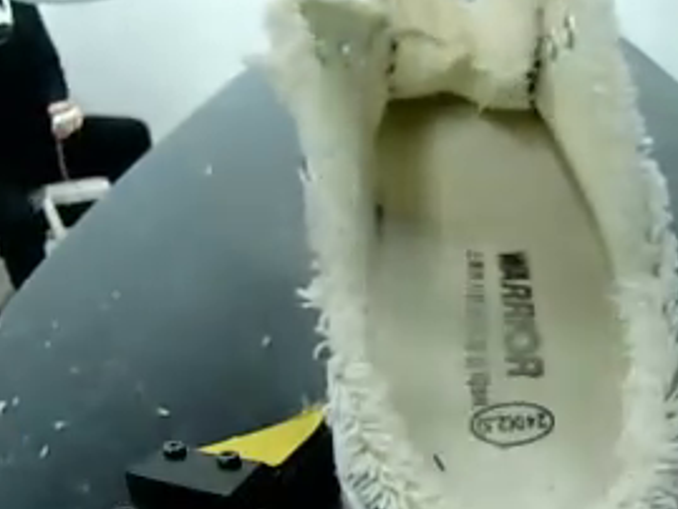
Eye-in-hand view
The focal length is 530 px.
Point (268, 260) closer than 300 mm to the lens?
yes
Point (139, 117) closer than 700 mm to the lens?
no
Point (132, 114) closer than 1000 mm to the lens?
no
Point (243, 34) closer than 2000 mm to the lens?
yes
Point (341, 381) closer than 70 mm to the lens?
no
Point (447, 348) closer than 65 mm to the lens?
no
